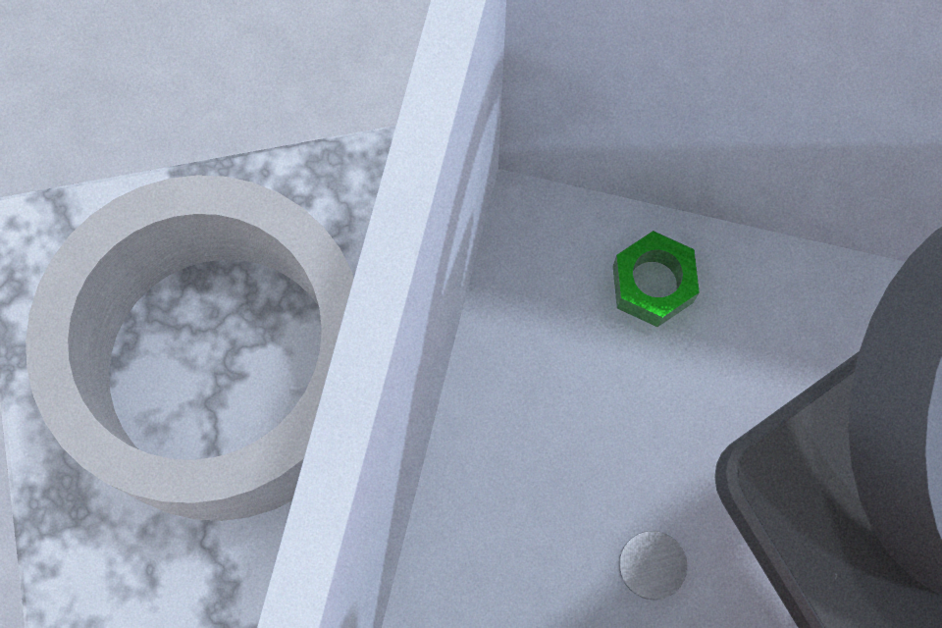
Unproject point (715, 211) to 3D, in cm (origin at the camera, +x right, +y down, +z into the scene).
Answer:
(8.2, -3.4, 46.0)

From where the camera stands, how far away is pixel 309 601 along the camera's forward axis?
27.1 centimetres

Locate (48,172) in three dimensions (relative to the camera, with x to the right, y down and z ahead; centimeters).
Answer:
(-41.4, -13.9, 134.3)

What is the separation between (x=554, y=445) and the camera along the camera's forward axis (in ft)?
1.47

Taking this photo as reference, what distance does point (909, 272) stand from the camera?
290mm

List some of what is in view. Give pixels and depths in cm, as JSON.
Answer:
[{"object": "nut", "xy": [669, 258], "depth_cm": 45.4}]

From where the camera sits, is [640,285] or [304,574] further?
[640,285]

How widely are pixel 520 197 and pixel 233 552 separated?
0.15m

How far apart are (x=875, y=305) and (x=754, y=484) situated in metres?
0.18

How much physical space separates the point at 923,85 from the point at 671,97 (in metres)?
0.07

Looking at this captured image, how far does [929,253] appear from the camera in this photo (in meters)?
0.29

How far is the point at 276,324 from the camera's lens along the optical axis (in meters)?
0.46

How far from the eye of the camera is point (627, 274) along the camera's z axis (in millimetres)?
447

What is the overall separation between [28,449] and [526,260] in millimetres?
176

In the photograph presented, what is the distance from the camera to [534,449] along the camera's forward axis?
0.45 metres

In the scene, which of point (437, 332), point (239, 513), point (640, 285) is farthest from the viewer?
point (640, 285)

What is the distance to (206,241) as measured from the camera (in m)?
0.45

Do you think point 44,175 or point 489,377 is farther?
point 44,175
